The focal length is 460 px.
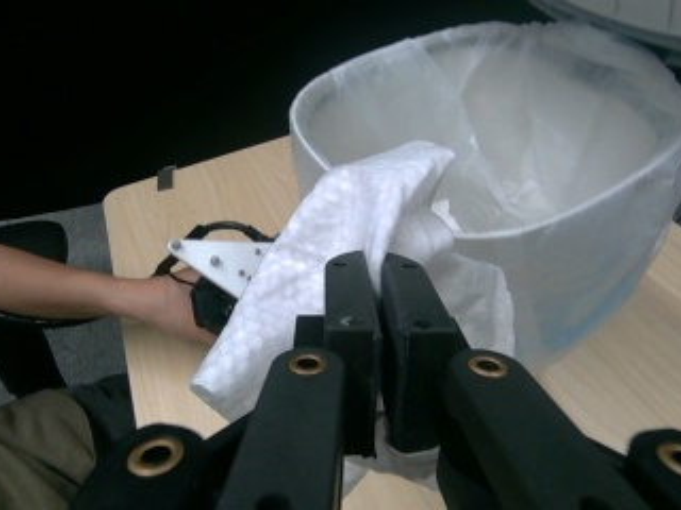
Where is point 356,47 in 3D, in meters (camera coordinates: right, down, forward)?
(0.045, -0.595, 1.325)

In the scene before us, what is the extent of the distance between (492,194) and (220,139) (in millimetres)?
1132

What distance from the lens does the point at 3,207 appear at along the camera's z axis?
123.2 centimetres

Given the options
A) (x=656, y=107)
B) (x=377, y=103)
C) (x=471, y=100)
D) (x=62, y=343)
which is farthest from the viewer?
(x=62, y=343)

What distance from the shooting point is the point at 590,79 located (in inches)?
11.78

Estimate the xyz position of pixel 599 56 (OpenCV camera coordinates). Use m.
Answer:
(0.158, -0.122, 0.287)

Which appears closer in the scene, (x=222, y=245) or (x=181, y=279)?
(x=222, y=245)

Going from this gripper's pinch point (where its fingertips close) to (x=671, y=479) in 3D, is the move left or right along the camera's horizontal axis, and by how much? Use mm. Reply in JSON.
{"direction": "right", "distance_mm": 32}

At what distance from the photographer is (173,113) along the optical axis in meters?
1.24

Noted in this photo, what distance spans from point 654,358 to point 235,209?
467mm

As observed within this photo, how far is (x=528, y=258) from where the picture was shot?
0.680 ft

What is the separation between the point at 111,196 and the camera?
0.61m

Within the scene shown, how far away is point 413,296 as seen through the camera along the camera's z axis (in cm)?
8.6

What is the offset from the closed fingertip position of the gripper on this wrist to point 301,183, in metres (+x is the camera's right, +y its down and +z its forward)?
(-0.029, -0.050, 0.170)

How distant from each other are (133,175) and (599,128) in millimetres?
1282

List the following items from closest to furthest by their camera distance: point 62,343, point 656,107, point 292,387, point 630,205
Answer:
1. point 292,387
2. point 630,205
3. point 656,107
4. point 62,343

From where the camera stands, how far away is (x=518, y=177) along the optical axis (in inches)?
14.77

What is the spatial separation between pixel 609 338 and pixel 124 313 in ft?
1.44

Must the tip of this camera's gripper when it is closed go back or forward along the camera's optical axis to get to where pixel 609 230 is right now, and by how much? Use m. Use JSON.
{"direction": "forward", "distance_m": 0.105}

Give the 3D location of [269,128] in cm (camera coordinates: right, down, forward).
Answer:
(-21.6, -38.2, 138.7)

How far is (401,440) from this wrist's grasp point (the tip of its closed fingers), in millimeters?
42

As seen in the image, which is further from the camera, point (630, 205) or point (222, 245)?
point (222, 245)

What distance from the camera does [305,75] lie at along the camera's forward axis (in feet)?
4.33

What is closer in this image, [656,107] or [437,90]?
[656,107]

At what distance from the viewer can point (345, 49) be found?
131.7 centimetres

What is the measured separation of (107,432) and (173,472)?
1.690 ft

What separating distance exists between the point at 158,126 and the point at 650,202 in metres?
1.25
